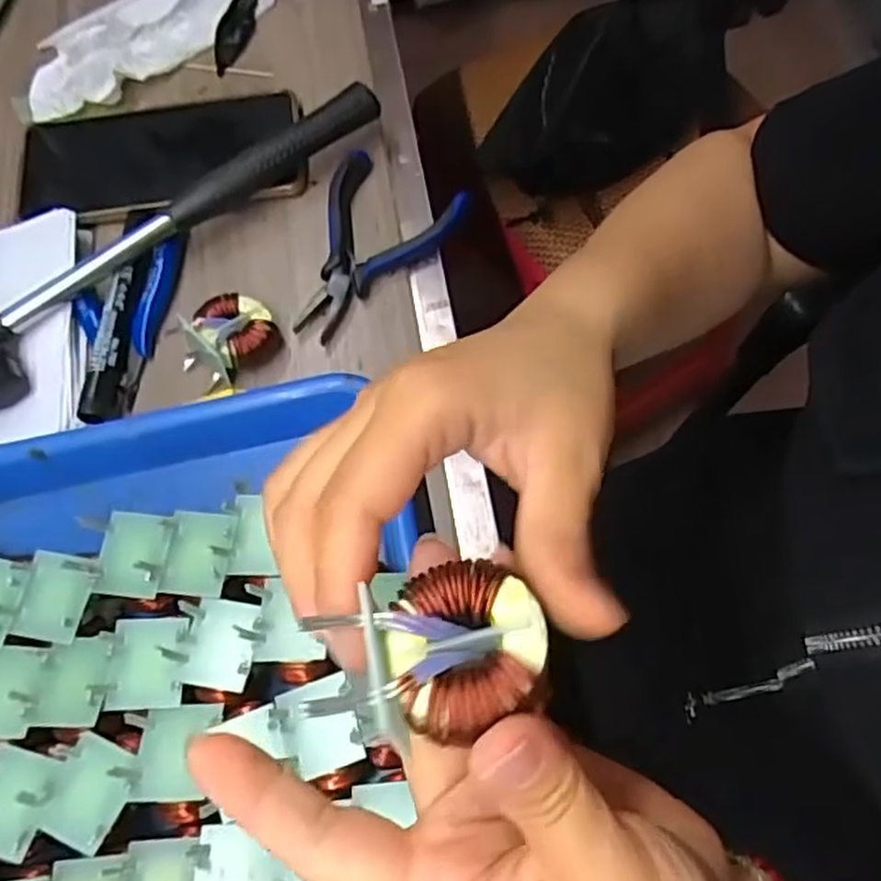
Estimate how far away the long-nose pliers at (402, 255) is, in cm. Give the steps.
Edges: (369, 155), (294, 333)
True span parallel to the image plane ≈ 10.9 cm
Apparent span = √((369 - 294)² + (333 - 155)²) = 193 px
Focal length ≈ 720 px
Depth = focal length × true span / apparent span = 720 × 10.9 / 193 = 40.7 cm
